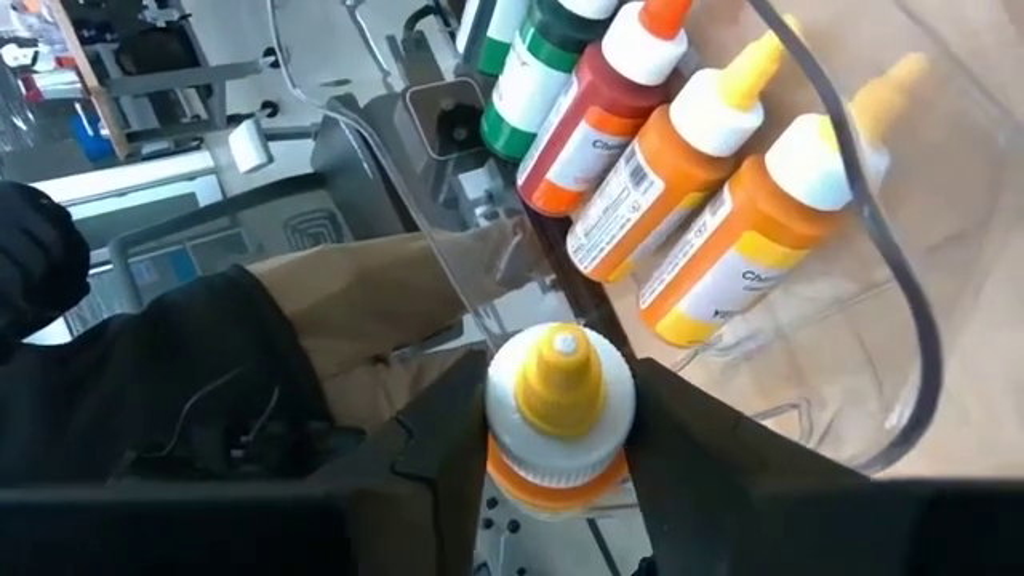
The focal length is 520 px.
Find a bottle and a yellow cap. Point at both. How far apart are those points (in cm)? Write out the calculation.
Bottle: at (674, 167), depth ≈ 16.8 cm
Yellow cap: at (560, 386), depth ≈ 8.4 cm
Difference across the image ≈ 7.1 cm
Depth difference = 16.8 − 8.4 = 8.4 cm
Straight-line distance = √(difference across the image² + depth difference²) = √(7.1² + 8.4²) = 11.0 cm
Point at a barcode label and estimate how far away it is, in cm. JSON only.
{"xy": [631, 189], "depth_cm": 18.5}
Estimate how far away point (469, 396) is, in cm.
8.2
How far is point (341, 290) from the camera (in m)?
0.789
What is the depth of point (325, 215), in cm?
141.0
